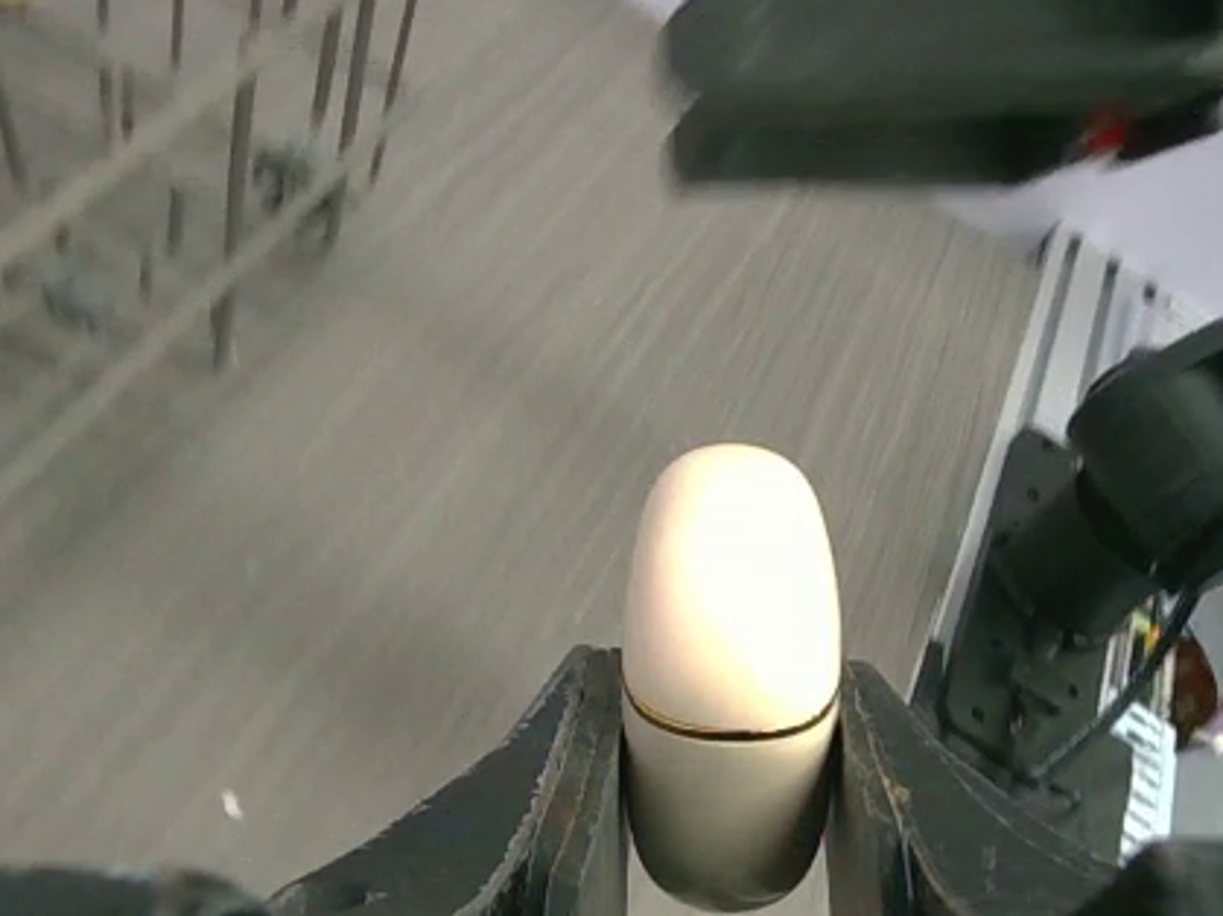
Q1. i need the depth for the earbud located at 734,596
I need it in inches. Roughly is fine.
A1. 4 in.

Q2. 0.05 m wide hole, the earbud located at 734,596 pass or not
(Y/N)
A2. Y.

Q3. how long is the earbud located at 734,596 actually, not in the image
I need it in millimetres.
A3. 50 mm.

